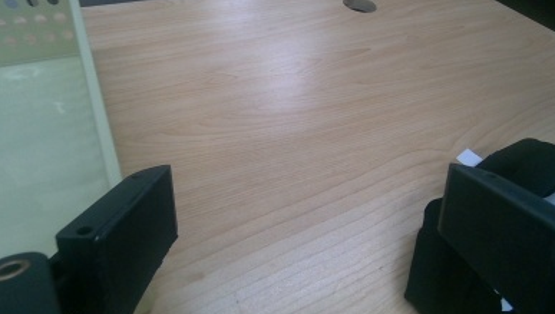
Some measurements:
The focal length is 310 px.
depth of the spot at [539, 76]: 38 centimeters
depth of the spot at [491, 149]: 29 centimeters
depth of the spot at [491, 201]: 8 centimeters
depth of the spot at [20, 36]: 27 centimeters
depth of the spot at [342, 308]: 18 centimeters
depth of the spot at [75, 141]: 24 centimeters
